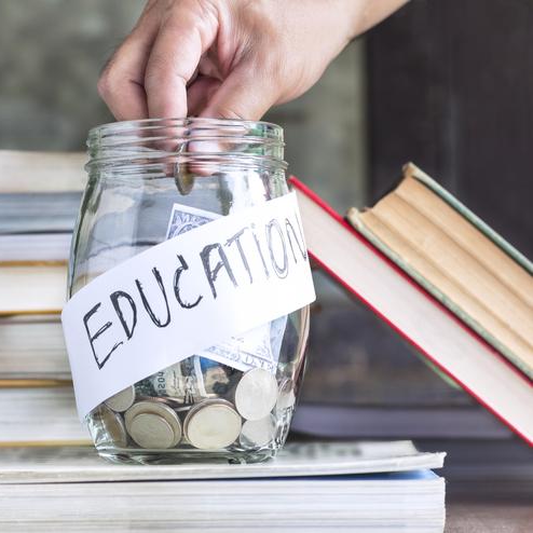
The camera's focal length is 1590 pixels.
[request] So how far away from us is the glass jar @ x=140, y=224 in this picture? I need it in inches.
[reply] 27 inches
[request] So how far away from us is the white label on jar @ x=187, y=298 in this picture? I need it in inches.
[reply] 26 inches
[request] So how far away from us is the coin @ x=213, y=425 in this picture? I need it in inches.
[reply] 26 inches
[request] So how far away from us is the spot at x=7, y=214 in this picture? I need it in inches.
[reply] 32 inches
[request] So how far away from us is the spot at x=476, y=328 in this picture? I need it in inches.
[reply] 28 inches
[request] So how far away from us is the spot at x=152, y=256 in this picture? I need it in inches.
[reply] 26 inches
